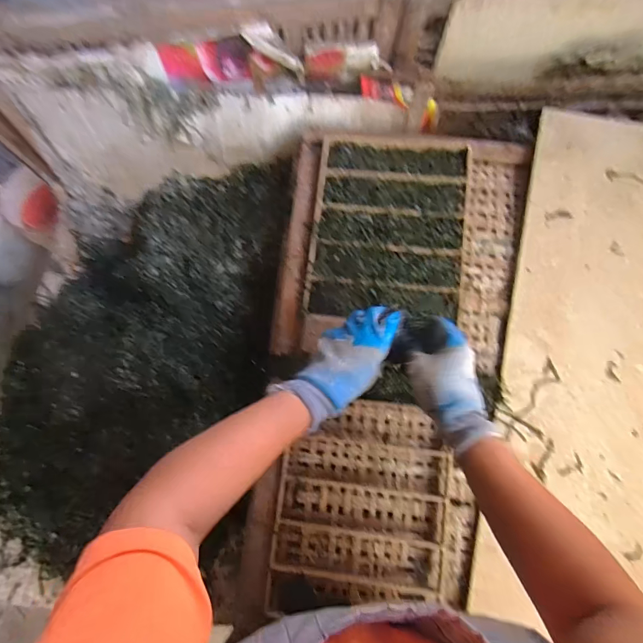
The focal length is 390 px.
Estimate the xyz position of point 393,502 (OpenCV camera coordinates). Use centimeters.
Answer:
(10.2, 25.9, 54.3)

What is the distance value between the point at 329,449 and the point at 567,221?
19.68 inches

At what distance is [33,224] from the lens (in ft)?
4.48

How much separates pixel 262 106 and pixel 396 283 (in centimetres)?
38.4

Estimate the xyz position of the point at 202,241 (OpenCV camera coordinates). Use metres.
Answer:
(-0.225, -0.147, 0.741)

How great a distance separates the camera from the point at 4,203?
1312 millimetres

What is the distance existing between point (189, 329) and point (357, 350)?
323 mm

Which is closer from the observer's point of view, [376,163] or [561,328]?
[561,328]

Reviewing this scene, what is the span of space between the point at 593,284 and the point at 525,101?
0.34m

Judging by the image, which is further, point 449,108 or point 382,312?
point 449,108

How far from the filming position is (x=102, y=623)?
7.37 inches

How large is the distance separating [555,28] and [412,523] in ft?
2.60

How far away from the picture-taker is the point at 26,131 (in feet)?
2.43

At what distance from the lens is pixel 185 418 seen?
0.57m

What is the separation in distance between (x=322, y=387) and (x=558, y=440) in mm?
369

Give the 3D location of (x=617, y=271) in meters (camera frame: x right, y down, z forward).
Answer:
(0.436, -0.070, 0.604)

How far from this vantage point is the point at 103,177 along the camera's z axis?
0.85 meters

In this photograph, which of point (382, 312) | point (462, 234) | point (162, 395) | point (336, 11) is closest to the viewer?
point (382, 312)

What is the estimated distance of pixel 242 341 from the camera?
67.6cm

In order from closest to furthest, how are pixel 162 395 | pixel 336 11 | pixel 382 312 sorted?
pixel 382 312 < pixel 162 395 < pixel 336 11

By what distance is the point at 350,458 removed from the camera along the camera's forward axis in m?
0.56

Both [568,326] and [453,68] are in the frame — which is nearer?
[568,326]

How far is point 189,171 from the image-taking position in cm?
82.3
